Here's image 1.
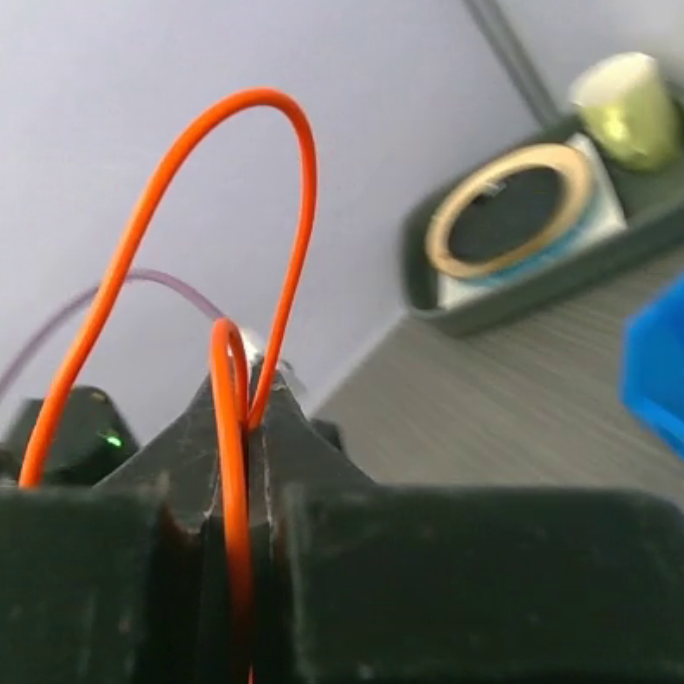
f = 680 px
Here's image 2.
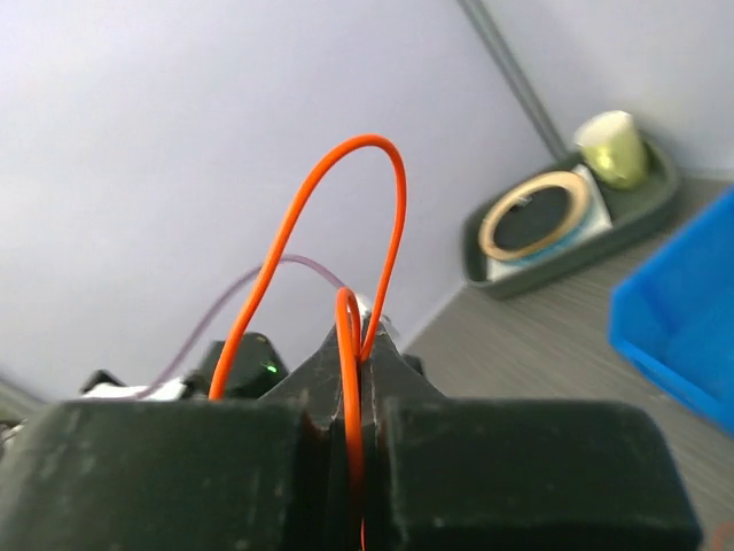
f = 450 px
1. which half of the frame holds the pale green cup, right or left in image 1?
right
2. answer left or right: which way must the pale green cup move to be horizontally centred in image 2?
left
